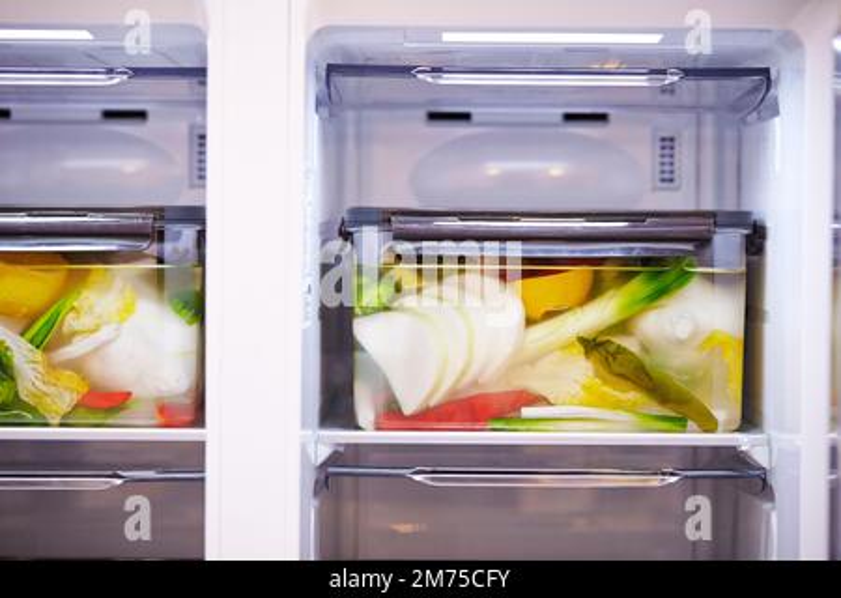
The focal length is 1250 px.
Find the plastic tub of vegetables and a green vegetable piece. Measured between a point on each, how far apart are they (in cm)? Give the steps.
Plastic tub of vegetables: at (548, 320), depth ≈ 97.9 cm
Green vegetable piece: at (591, 425), depth ≈ 97.4 cm
Gap in the image plane ≈ 8.8 cm
Depth gap = 97.9 - 97.4 = 0.5 cm
Total distance = sqrt(gap in the image plane^2 + depth gap^2) = sqrt(8.8^2 + 0.5^2) = 8.8 cm
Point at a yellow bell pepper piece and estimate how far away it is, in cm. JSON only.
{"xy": [554, 292], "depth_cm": 97.7}
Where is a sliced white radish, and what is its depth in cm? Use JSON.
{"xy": [447, 337], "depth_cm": 97.2}
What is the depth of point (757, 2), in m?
0.916
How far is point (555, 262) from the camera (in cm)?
97.6
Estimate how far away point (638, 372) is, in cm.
97.0
